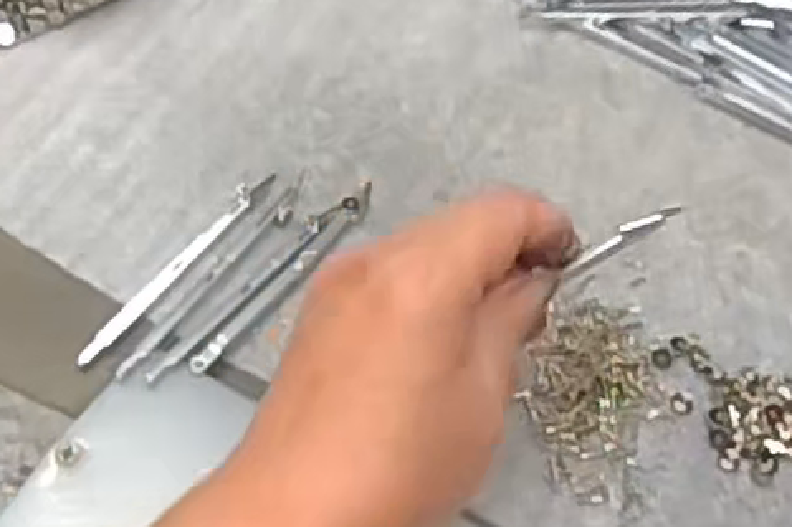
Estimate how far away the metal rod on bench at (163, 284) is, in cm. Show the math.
Edge pixels: (269, 174), (77, 369)
Real span ≈ 9.4 cm
Span in pixels = √((269 − 77)² + (369 − 174)²) = 274 px
Focal length ≈ 1170 px
Depth = focal length × real span ÷ span in pixels = 1170 × 9.4 ÷ 274 = 40.1 cm
